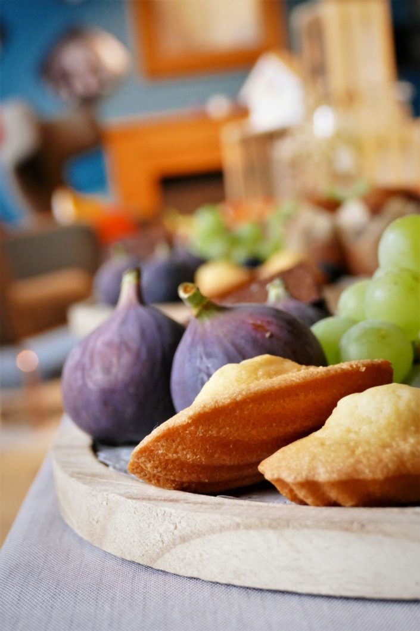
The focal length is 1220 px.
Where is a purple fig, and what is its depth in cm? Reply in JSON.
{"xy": [122, 370], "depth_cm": 41.2}
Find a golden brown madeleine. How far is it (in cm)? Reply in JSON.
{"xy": [246, 421], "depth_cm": 35.9}
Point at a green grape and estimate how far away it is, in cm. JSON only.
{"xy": [378, 345], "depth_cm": 39.7}
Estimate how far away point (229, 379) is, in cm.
36.9
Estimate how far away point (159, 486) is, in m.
0.370
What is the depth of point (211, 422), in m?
0.359
